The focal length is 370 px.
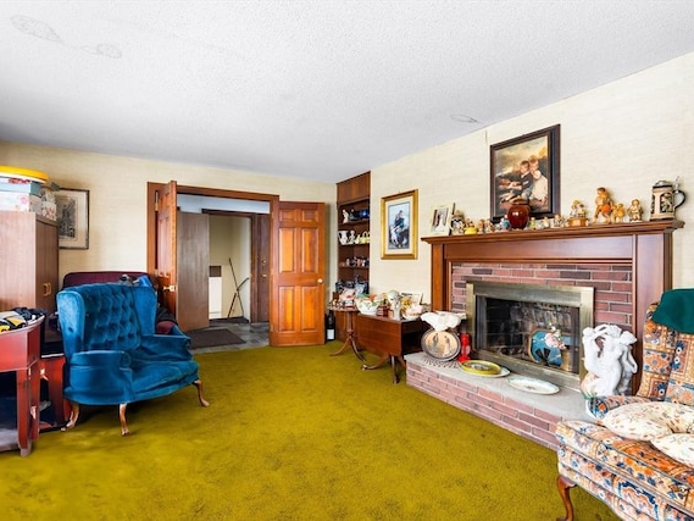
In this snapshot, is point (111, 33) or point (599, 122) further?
point (599, 122)

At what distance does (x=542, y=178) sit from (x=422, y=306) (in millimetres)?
1600

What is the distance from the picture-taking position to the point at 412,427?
8.49 ft

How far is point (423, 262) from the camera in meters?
4.08

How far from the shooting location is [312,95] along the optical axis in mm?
2649

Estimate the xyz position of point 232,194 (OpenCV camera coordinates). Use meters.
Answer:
(-1.54, -0.88, 4.85)

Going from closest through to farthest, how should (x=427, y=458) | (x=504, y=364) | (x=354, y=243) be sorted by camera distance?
(x=427, y=458) → (x=504, y=364) → (x=354, y=243)

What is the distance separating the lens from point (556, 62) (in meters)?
2.27

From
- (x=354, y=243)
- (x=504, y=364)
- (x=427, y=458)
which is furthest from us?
(x=354, y=243)

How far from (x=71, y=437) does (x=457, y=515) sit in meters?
2.42

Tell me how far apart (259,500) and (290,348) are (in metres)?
3.10

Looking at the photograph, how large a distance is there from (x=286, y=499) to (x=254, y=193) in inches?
157

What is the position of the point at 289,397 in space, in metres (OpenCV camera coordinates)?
(-0.50, 1.18, 3.14)

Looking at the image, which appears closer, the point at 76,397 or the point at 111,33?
the point at 111,33

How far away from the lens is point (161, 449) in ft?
7.34

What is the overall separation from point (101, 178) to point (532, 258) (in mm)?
4490

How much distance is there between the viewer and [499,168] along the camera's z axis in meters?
3.26

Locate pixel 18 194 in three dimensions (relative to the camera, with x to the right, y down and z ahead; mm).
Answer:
(-2627, -527, 2837)

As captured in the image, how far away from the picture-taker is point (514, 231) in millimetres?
2933

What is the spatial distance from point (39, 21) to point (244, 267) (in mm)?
5584

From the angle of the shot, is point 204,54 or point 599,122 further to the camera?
point 599,122

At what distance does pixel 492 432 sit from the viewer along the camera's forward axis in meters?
2.55

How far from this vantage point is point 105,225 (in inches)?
161
